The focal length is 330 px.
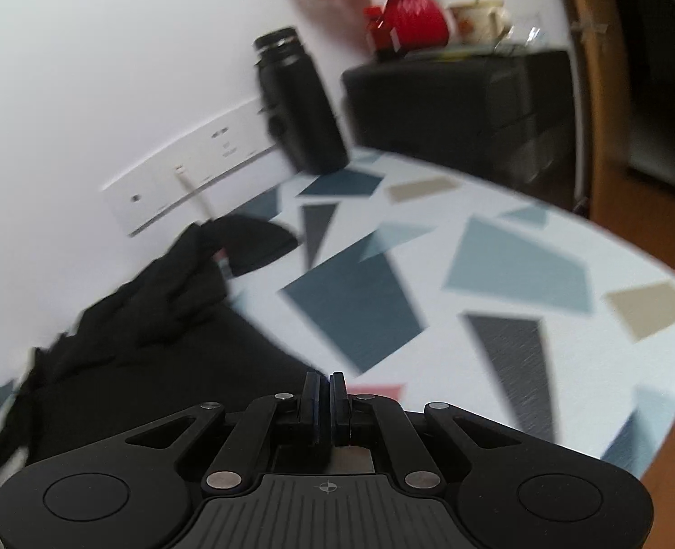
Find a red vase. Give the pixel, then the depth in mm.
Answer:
(411, 17), 414 mm

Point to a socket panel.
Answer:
(190, 176)

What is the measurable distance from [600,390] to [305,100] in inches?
18.73

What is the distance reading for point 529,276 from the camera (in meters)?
0.241

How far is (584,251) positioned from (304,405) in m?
0.273

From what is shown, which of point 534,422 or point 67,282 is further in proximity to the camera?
point 67,282

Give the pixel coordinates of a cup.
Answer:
[480, 17]

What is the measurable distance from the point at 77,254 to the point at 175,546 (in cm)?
56.7

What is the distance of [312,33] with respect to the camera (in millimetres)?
477

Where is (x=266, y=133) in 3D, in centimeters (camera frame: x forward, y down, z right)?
(51.7, -23.3, -11.3)

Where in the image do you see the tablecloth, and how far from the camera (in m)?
(497, 266), 0.260 m

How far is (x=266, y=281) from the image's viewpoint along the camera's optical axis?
1.129 ft

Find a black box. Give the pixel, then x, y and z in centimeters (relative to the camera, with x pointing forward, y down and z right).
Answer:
[461, 112], at (35.5, -19.5, 14.9)

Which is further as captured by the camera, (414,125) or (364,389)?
(414,125)

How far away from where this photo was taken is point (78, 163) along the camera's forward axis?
15.20 inches

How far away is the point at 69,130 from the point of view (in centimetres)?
35.7

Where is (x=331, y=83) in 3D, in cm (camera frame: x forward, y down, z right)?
(53.2, -33.6, -0.7)

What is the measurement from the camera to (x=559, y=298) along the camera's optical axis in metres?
0.215

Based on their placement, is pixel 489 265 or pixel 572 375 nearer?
pixel 572 375

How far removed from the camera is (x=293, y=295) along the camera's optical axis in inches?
12.36

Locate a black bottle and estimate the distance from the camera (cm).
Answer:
(299,103), 44.5 cm

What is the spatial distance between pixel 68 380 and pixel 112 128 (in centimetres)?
36.2

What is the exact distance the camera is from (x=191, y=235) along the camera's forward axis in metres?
0.388
